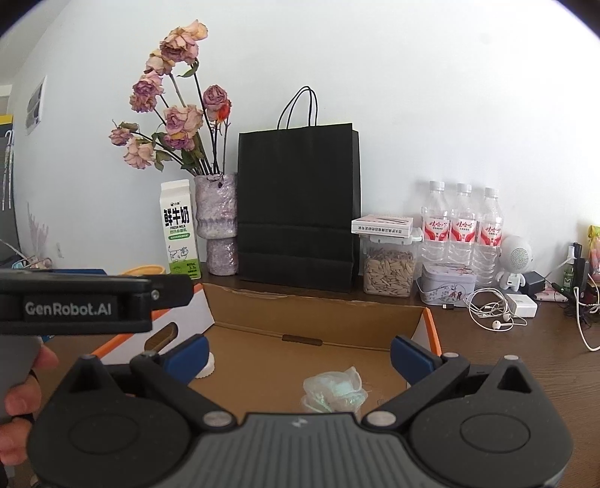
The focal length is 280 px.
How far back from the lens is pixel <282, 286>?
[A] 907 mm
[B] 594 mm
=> B
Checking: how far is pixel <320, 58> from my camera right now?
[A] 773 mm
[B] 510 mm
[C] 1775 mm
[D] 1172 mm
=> B
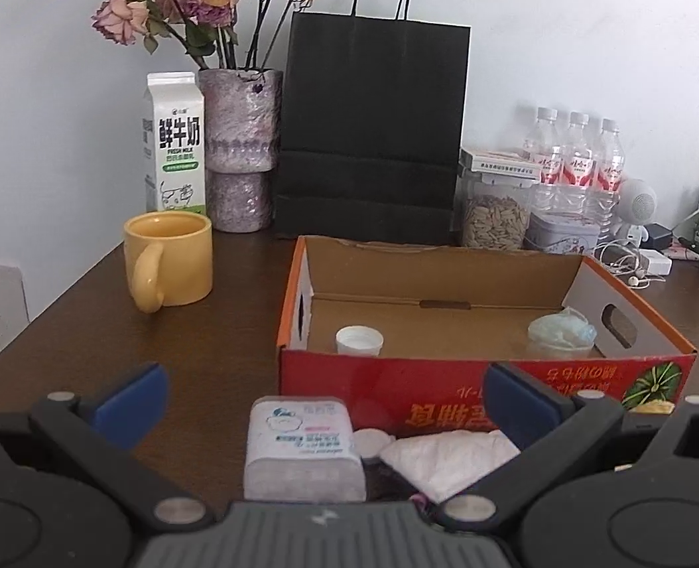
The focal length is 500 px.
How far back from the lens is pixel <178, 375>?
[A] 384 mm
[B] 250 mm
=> A
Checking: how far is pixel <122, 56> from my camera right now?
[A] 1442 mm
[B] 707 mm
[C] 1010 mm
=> B
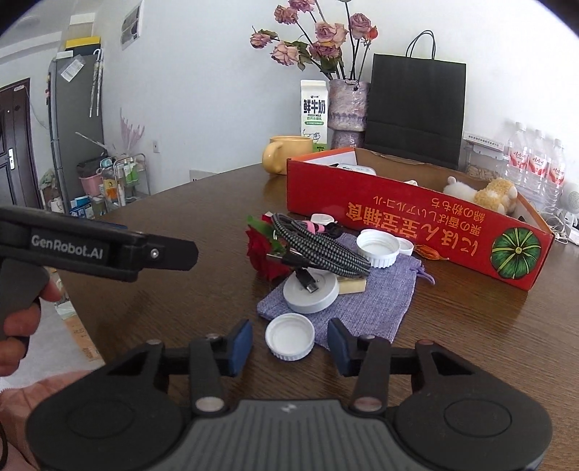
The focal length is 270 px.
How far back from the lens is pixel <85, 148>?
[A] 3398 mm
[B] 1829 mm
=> B
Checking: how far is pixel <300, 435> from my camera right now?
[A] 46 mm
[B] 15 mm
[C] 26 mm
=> A
